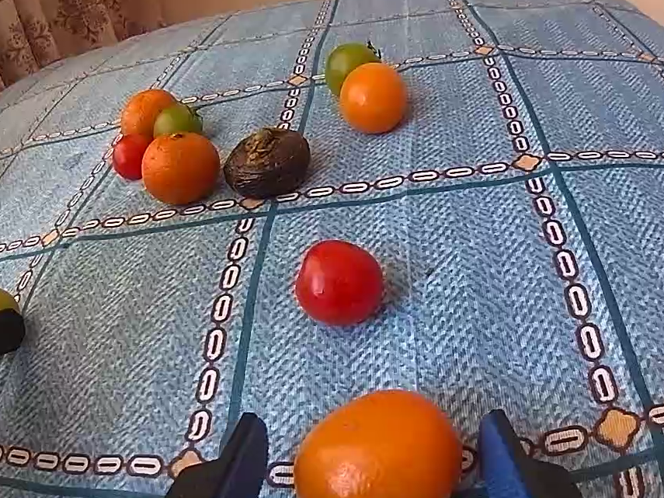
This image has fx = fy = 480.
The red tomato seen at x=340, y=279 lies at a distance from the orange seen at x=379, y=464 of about 0.065 m.
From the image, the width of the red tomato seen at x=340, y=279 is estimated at 0.028 m.
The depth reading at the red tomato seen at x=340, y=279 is 0.149 m.
